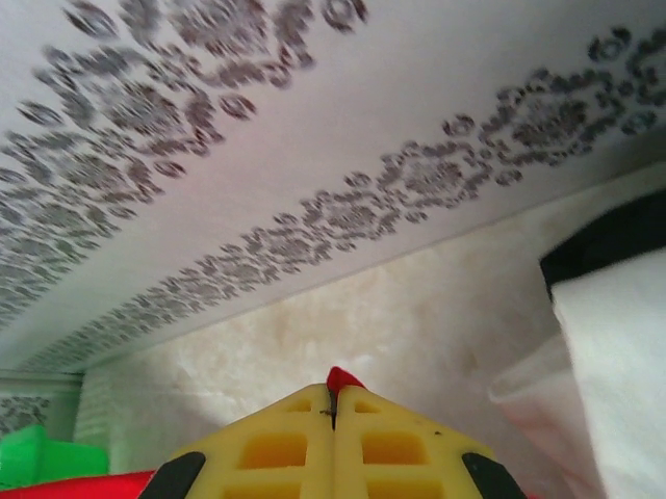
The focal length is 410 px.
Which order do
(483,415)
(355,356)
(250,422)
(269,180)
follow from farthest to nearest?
(355,356), (483,415), (269,180), (250,422)

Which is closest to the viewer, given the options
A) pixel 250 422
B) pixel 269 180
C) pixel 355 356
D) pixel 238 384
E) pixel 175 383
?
pixel 250 422

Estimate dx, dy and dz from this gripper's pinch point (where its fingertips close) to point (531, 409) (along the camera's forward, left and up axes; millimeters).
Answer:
(74, -81, -29)

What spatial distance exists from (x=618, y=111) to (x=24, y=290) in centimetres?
44.2

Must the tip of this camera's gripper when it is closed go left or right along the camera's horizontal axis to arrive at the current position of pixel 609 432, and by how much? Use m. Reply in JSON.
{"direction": "right", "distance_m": 0.086}

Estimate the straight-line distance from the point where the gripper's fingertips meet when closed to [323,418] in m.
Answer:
0.019

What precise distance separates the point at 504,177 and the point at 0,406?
864mm

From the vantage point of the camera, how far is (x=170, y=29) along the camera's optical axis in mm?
133

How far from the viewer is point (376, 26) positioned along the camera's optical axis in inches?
5.34

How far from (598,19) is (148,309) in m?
0.418

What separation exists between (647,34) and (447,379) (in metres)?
0.199

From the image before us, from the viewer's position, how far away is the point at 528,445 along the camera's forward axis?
0.217m

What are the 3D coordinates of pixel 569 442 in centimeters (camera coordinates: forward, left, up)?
(16.0, -9.4, -7.5)

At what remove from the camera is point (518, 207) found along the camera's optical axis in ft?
0.813

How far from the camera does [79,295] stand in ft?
1.223

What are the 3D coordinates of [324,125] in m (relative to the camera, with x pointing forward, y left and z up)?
(0.179, 0.004, 0.056)

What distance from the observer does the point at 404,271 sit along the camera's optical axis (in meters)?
0.303

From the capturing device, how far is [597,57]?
0.493ft

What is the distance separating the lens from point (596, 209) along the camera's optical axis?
22.3 centimetres

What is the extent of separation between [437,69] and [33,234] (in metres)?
0.262

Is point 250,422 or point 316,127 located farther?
point 316,127

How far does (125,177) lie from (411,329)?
20.1cm

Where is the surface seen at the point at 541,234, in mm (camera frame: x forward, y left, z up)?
(241, -123, 12)

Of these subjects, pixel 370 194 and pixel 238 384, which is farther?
pixel 238 384

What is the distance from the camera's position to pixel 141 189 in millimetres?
219

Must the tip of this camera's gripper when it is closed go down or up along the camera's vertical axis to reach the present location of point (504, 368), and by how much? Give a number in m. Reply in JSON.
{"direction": "down", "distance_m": 0.031}

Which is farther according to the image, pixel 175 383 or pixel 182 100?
pixel 175 383
